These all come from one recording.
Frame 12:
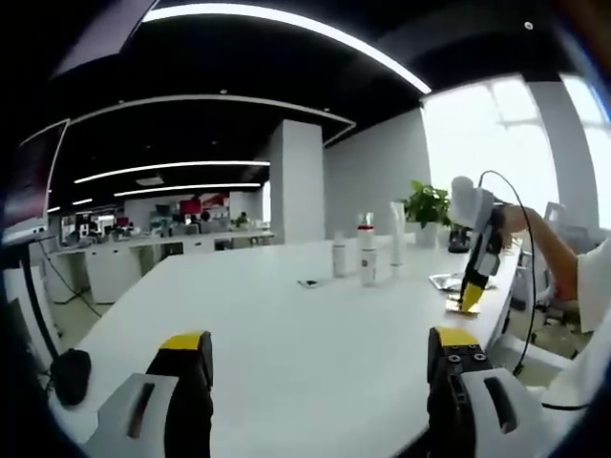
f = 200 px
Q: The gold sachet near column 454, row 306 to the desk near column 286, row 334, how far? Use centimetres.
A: 28.3 centimeters
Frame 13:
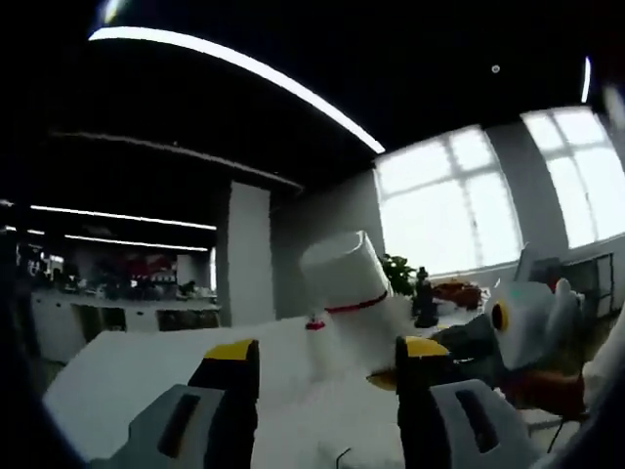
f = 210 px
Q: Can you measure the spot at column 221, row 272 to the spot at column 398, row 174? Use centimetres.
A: 288.9 centimeters
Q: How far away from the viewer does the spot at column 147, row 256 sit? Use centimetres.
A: 327.9 centimeters
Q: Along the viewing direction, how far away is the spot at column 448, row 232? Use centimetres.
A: 198.7 centimeters
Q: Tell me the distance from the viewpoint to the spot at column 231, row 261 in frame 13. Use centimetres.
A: 278.0 centimeters
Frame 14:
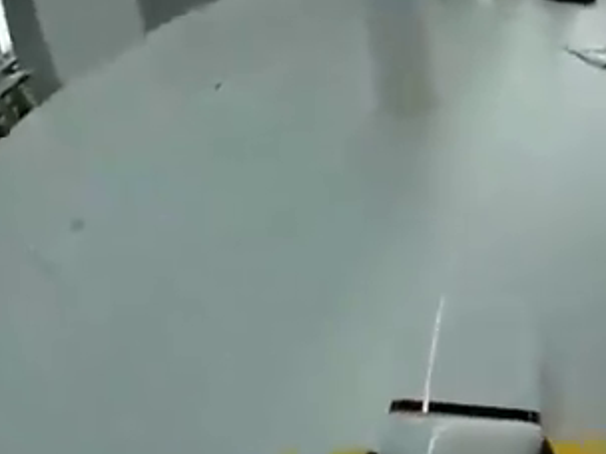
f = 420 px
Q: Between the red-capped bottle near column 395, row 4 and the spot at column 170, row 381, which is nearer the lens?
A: the spot at column 170, row 381
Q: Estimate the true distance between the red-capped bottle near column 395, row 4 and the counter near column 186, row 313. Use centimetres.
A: 22.4 centimeters
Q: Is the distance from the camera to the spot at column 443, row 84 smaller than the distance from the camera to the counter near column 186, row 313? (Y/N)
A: N
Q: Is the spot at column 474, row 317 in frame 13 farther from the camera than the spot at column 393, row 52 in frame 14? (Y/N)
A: Y
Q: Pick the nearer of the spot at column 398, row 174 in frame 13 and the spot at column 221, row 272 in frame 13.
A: the spot at column 398, row 174 in frame 13
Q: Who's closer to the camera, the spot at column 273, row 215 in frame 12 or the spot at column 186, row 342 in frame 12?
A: the spot at column 186, row 342 in frame 12
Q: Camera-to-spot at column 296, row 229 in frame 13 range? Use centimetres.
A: 350.0 centimeters
